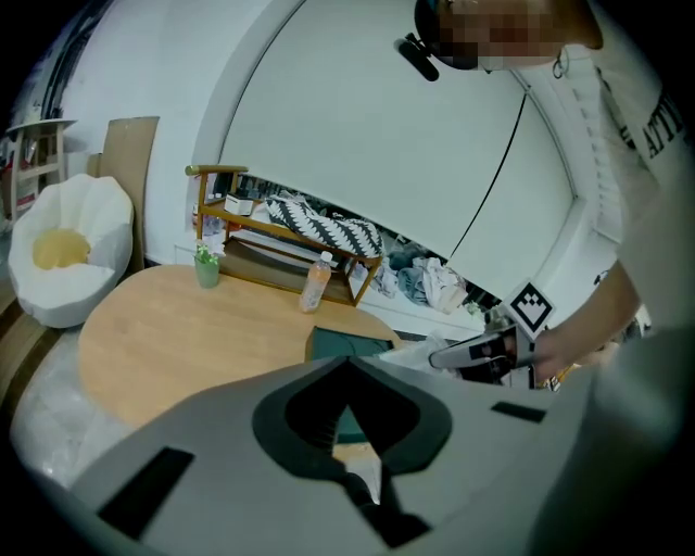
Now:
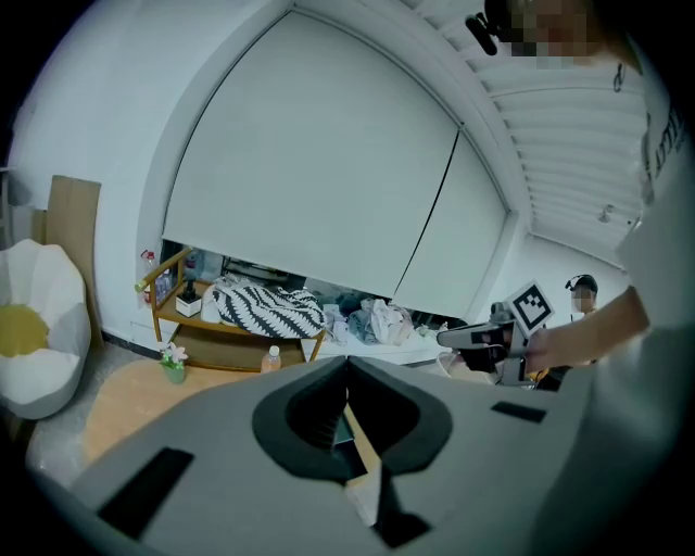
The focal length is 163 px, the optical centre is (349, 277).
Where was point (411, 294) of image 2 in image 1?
[466, 263]
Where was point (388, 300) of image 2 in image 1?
[443, 261]
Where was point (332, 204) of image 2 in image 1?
[397, 143]
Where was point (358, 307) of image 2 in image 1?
[409, 265]
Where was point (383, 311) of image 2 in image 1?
[438, 271]
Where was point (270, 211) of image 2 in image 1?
[332, 142]
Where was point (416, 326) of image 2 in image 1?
[466, 301]
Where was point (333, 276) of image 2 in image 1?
[390, 221]
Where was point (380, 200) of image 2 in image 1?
[446, 147]
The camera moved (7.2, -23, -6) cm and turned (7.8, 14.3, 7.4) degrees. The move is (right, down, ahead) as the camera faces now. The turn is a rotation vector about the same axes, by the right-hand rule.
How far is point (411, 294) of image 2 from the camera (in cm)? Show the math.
Match in image 1: (466, 263)
Lens distortion: too large to triangulate
Depth by eye ≈ 157.5 cm
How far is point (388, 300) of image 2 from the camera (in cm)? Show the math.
Match in image 1: (443, 261)
Lens distortion: too large to triangulate
Depth by eye ≈ 152.9 cm
